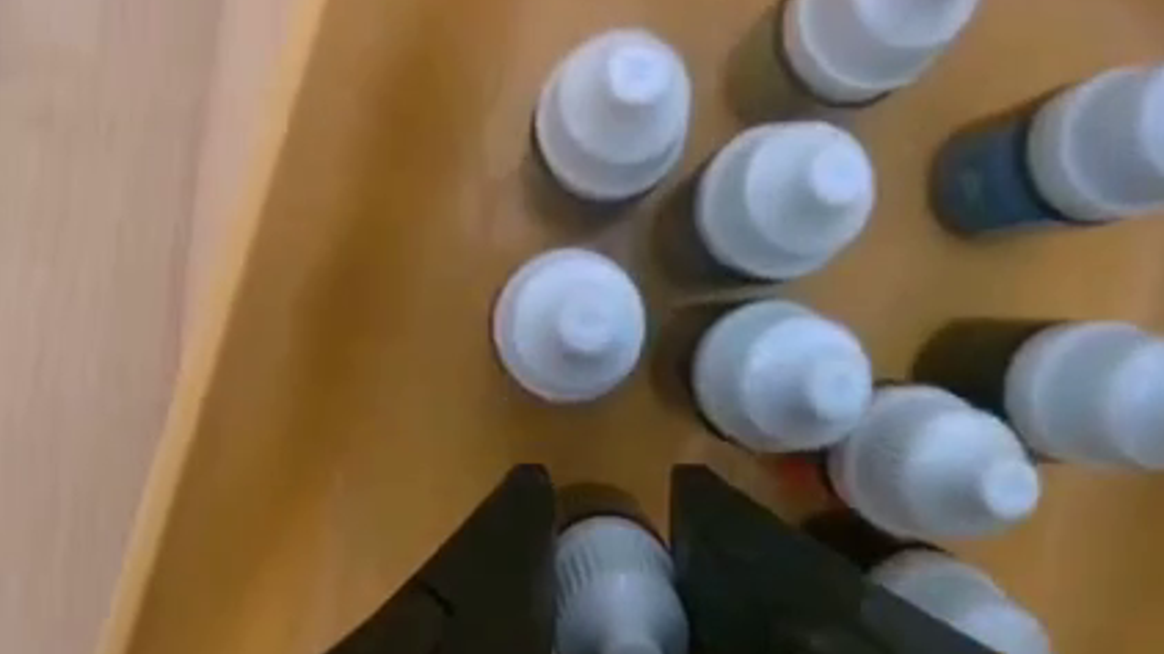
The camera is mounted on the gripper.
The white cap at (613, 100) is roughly two centimetres across.
